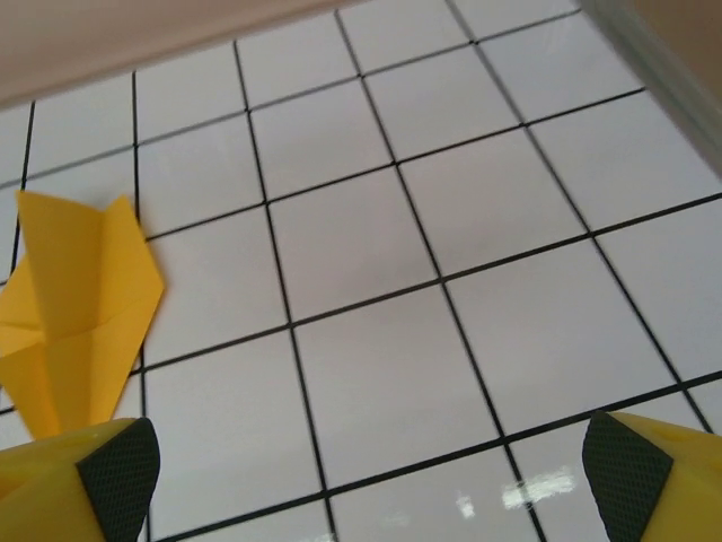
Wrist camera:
Tell me how far into the scene the paper plane at x=78, y=305 sits, measured from the camera. Measure in centimeters. Reply in plain English.
=> It's about 29.7 cm away.
Checking: how far is the paper plane at x=78, y=305 from the spot at pixel x=240, y=353 in centimeters? Reply in plain English.
=> Approximately 11.9 cm.
What's the camera's distance to the spot at pixel x=325, y=460 in centimeters? Reply in plain English.
=> 24.6 cm or so.
Ranking the spot at pixel x=138, y=36 and the spot at pixel x=583, y=321 by distance from the camera, which comes out farther? Reply in plain English.
=> The spot at pixel x=138, y=36, it's more distant.
Work out how far the spot at pixel x=170, y=407 is from the camera's viewpoint. Measure in centimeters. Reply in plain English.
=> It's 27.1 cm away.
80 cm — is the spot at pixel x=116, y=117 closer than that to the camera? (yes/no)
=> Yes
Which is farther out, the spot at pixel x=240, y=353 or the spot at pixel x=651, y=60? Reply in plain English.
=> The spot at pixel x=651, y=60 is more distant.
Please compute the straight-line distance between the spot at pixel x=651, y=60 and the spot at pixel x=138, y=36. Measure in centimeters. Reply in plain English.
=> approx 45.0 cm
